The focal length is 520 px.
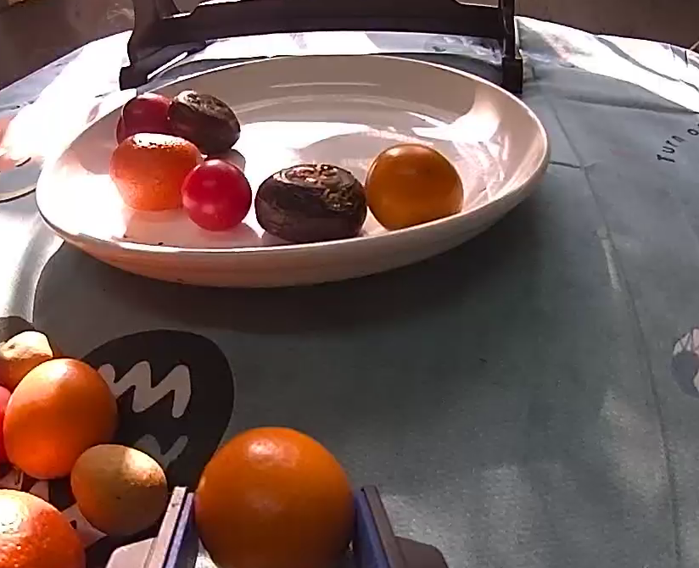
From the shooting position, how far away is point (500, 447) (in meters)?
0.144

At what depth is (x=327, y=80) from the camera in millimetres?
348

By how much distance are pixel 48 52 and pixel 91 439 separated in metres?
1.437

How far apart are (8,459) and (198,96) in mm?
220

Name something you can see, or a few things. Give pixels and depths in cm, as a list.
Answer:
- darker orange (276,510): 10.0 cm
- bumpy mandarin (4,559): 8.2 cm
- white oval plate (524,174): 21.2 cm

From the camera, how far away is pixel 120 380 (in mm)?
171

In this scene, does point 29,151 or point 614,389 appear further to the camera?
point 29,151

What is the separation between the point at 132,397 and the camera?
0.164m

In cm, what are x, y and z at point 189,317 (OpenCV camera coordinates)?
(-6.1, 1.2, 19.3)

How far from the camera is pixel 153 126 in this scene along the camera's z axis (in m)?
0.269

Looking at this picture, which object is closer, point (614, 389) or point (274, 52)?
point (614, 389)

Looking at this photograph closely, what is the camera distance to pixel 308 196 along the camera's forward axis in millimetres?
195

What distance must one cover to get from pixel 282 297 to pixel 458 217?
0.241 feet

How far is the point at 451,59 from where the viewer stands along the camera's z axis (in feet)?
1.475

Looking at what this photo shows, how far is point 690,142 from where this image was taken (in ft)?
0.971

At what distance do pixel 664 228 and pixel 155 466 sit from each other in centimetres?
23.7

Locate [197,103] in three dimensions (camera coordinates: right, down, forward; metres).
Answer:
(-0.081, -0.104, 0.272)

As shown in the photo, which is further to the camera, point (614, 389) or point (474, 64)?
point (474, 64)
